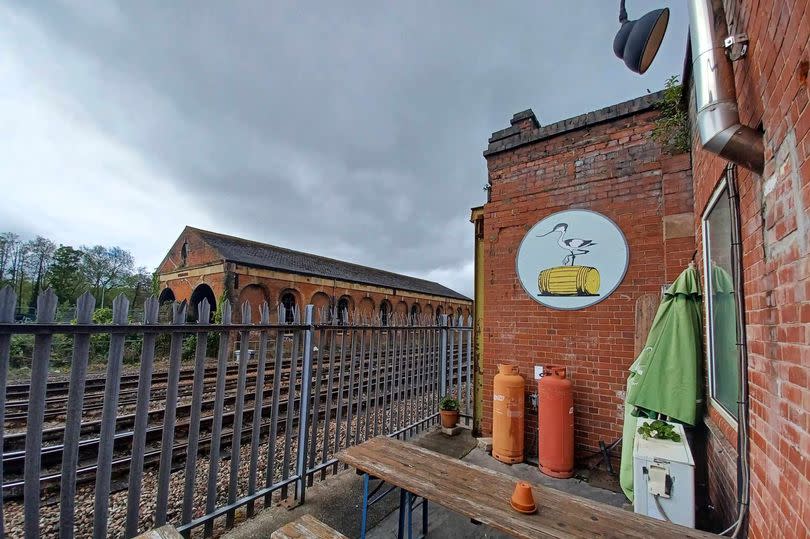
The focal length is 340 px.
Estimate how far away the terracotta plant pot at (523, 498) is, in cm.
189.1
